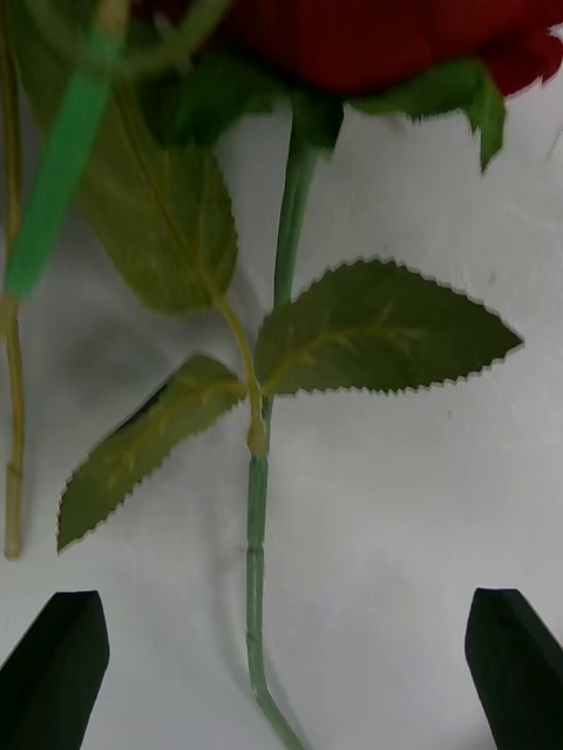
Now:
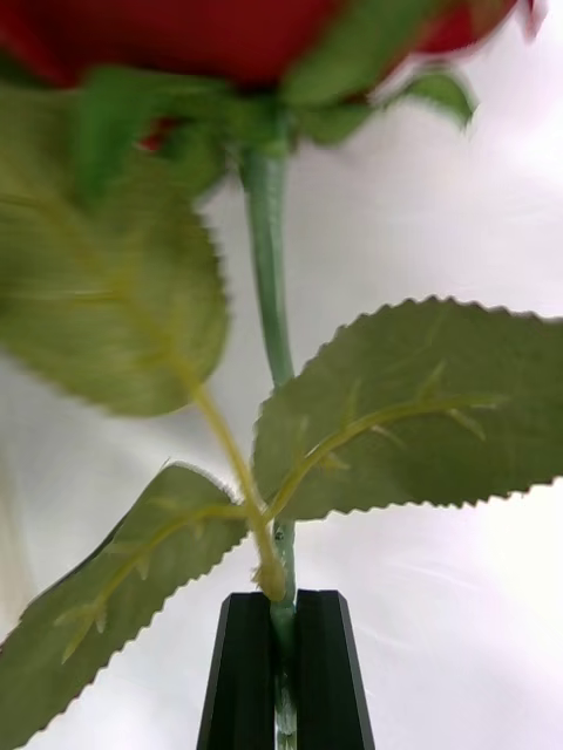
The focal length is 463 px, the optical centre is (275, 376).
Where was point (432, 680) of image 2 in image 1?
[436, 608]
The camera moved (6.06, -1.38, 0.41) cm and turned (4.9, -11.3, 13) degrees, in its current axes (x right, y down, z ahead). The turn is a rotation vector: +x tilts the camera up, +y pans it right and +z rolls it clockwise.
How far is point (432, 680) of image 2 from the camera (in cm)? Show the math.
In image 1: (436, 608)
Lens distortion: small
Without the rotation = (436, 608) rotated by (-4.9, 11.3, -13) degrees = (622, 628)
Disparity in x = 622 − 432 = 190 px
Pixels from centre = 622 − 275 = 347 px
Depth = (focal length × move right − pixels from centre × move ahead) ÷ disparity = (463 × 6.06 − 347 × 0.41) ÷ 190 = (2805.78 − 142.27) ÷ 190 = 2663.51 ÷ 190 = 14.0 cm
